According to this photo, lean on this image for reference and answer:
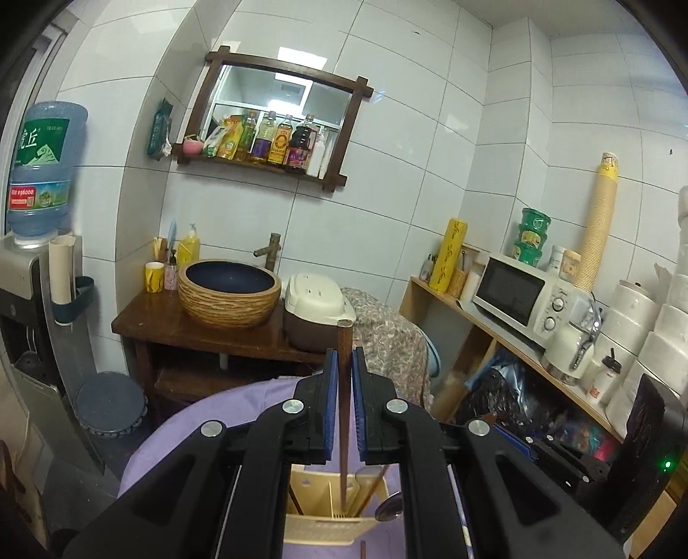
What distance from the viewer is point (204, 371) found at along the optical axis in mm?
936

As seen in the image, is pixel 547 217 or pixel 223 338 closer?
pixel 223 338

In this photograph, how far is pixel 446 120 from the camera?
113.6 cm

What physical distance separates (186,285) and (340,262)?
0.733 m

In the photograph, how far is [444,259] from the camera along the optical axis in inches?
46.91

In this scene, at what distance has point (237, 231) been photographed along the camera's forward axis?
3.510 feet

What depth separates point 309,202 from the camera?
112.1 centimetres

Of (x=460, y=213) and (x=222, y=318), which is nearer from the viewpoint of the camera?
(x=222, y=318)

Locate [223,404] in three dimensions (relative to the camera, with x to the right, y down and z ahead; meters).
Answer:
(-0.268, 0.256, 0.499)

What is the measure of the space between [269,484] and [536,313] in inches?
39.48

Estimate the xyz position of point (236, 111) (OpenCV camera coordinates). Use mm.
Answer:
(-468, -767, 880)

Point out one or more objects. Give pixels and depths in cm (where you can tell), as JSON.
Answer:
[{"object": "microwave", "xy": [515, 297], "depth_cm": 87.1}, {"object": "brown chopstick", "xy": [344, 412]}, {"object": "spoon", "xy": [389, 510]}, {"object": "cream utensil basket", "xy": [317, 524]}]

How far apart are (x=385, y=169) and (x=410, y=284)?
628 mm

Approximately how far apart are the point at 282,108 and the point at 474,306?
4.006 ft

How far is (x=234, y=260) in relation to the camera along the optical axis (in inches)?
43.68

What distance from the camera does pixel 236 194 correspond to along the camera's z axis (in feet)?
3.317

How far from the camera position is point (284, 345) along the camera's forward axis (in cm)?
82.7

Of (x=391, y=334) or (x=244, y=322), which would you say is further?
(x=391, y=334)
